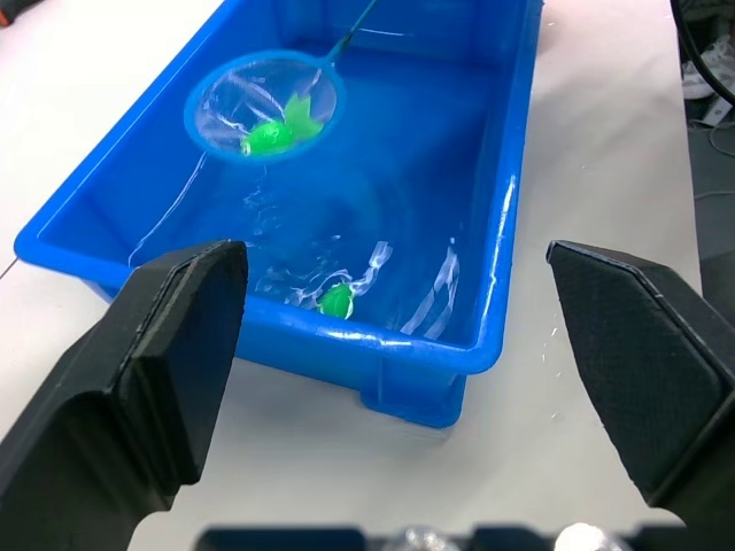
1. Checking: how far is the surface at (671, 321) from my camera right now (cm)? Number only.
6.3
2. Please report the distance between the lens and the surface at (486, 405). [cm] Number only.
20.9
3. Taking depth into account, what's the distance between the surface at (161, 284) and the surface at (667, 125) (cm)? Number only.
38.3
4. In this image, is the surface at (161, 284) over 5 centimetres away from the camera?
yes
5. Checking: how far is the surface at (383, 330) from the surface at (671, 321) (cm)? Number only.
10.8
